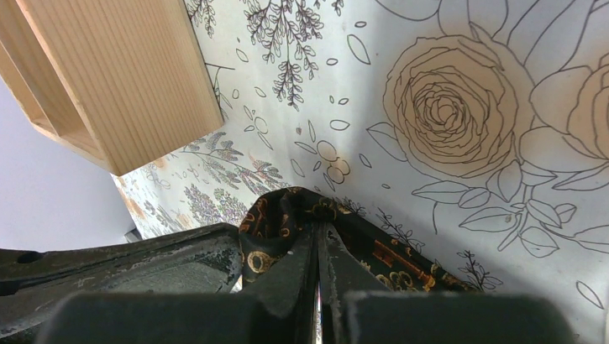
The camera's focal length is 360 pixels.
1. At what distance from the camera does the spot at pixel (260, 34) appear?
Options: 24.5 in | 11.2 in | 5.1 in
5.1 in
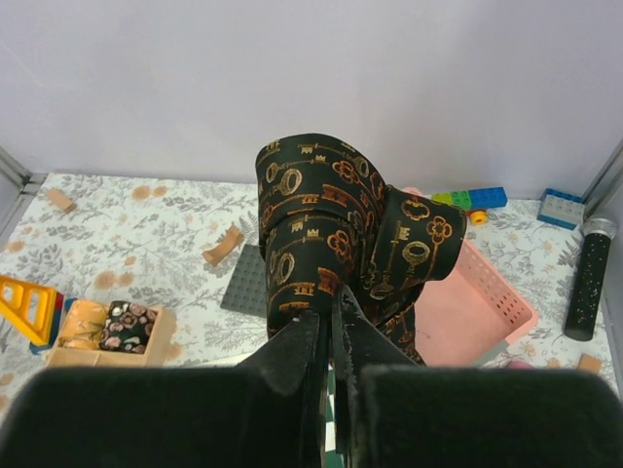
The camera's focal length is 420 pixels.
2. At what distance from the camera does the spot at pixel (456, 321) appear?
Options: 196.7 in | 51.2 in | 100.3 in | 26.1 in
26.1 in
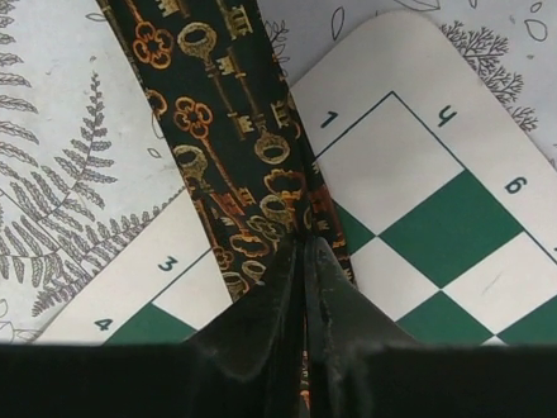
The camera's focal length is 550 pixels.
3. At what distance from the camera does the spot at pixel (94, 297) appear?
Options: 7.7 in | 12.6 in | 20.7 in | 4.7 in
7.7 in
